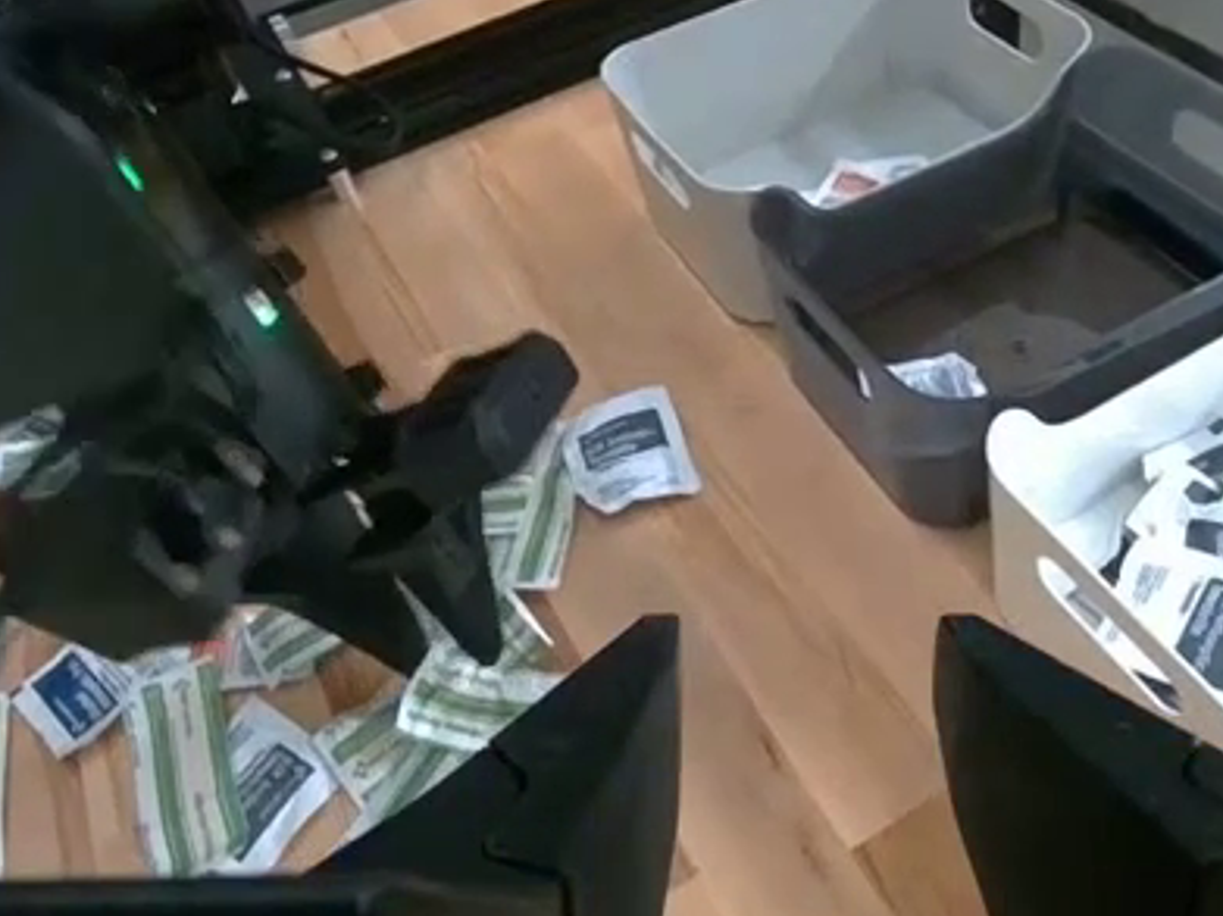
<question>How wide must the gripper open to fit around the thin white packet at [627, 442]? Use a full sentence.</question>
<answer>The thin white packet at [627, 442] measures 1.9 in across.</answer>
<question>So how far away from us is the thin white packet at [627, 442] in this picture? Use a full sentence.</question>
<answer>Seen from the camera, the thin white packet at [627, 442] lies at a depth of 16.7 in.</answer>
